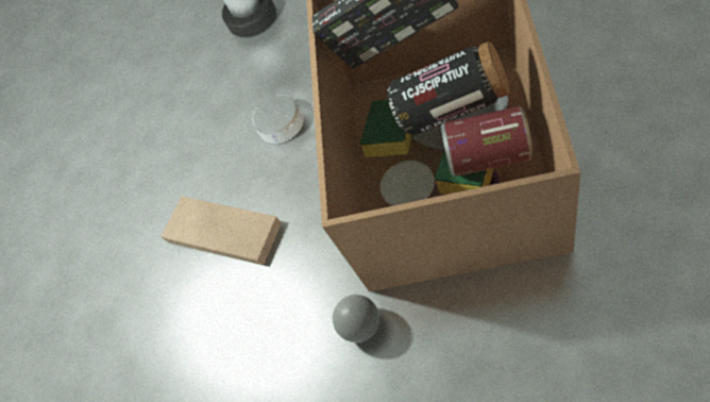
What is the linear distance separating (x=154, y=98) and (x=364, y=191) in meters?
0.50

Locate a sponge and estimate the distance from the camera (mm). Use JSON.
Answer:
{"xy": [383, 132], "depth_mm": 922}

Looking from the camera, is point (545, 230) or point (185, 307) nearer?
point (545, 230)

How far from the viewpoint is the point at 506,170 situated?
943 mm

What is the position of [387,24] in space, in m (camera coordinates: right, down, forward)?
(0.047, -0.249, 0.880)

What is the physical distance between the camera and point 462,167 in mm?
812

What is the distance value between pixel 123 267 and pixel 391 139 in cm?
50.4

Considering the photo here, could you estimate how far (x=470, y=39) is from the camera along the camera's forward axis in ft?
3.39

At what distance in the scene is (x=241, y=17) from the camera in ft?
4.01

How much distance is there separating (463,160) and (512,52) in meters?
0.33

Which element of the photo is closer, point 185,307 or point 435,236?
point 435,236

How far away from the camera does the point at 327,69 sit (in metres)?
0.93

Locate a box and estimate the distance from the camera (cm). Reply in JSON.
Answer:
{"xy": [385, 10], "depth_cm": 85.7}

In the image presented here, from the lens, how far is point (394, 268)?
850mm

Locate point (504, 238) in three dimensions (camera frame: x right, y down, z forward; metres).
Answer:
(0.196, 0.049, 0.799)

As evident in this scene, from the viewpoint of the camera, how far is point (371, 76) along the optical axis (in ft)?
3.58

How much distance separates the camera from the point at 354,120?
3.488 feet

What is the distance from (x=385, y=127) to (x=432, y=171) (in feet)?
0.36

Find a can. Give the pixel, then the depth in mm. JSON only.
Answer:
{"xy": [277, 118], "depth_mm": 1075}

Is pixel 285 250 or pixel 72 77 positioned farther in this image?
pixel 72 77
